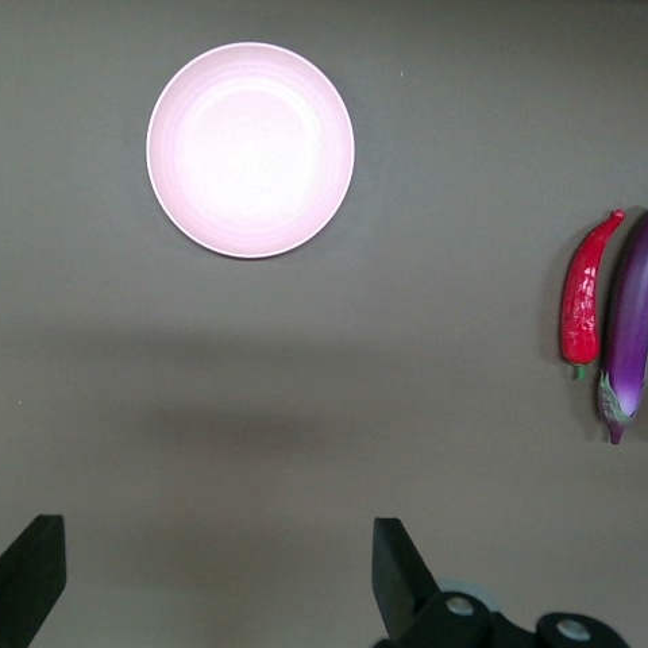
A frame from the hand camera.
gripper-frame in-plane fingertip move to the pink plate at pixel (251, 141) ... right 1 cm and up 22 cm
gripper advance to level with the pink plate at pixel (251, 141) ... 37 cm
